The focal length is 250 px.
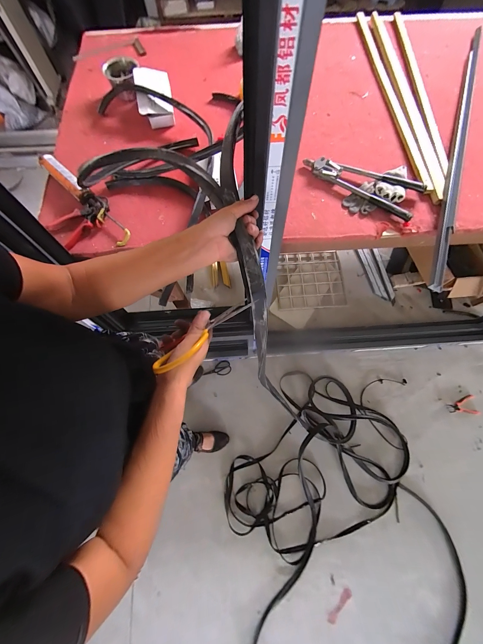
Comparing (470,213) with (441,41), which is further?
(441,41)

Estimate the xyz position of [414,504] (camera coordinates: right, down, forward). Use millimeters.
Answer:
(840, 881, 1211)

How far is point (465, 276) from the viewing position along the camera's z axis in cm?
141.0

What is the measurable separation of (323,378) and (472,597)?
3.550ft

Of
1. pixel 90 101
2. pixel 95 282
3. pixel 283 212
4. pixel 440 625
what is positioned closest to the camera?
pixel 95 282

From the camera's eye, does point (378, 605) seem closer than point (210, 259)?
No

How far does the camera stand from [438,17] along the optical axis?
1135 millimetres

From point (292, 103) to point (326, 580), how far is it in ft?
5.65

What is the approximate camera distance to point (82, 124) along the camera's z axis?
0.96m

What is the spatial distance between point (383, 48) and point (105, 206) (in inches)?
53.26

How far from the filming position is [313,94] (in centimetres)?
92.2

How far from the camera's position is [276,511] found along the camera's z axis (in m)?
1.24

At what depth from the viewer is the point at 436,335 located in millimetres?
1413

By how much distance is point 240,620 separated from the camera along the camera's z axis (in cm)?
111.8

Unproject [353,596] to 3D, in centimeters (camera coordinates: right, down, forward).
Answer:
(50.9, 124.7, 114.7)

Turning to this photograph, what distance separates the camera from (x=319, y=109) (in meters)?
0.91

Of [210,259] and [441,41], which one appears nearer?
[210,259]

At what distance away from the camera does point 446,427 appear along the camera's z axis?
132.0 centimetres

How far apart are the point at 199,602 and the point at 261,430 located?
77.5 centimetres

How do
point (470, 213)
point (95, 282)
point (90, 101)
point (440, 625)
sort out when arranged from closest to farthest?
1. point (95, 282)
2. point (470, 213)
3. point (90, 101)
4. point (440, 625)

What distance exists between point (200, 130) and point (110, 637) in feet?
6.90

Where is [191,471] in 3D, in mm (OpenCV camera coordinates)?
(-246, 738, 1238)

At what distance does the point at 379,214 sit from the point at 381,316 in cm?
92.4
